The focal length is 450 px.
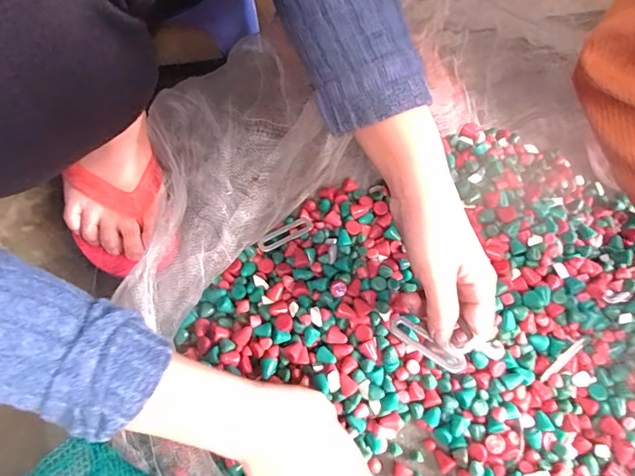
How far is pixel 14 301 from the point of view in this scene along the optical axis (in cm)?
23.1

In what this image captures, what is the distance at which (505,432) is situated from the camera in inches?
14.84

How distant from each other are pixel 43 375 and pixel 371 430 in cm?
25.0

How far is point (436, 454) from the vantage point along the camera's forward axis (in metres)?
0.375

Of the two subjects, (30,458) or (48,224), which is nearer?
(30,458)

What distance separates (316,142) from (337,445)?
0.243m

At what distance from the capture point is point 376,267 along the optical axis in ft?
1.356

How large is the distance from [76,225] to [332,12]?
282 millimetres

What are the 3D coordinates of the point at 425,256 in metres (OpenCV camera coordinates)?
(0.070, 0.012, 0.303)

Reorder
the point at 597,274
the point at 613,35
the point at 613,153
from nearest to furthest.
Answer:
the point at 613,35 < the point at 613,153 < the point at 597,274

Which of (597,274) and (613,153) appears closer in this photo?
(613,153)

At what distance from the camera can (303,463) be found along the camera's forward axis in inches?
12.12

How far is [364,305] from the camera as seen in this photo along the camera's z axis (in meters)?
0.387

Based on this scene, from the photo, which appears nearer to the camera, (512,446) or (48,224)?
(512,446)

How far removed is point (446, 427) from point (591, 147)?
0.339 metres

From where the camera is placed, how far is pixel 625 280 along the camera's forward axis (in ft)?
1.363

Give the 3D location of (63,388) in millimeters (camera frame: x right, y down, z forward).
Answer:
(-137, 81, 232)

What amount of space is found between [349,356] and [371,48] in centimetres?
23.8

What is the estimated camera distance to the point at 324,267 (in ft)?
1.351

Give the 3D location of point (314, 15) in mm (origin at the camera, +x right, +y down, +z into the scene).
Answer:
(-4, -153, 308)

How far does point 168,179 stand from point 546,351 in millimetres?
370

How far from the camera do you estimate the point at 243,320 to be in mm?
387

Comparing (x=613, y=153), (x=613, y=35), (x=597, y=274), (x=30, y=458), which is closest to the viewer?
(x=613, y=35)
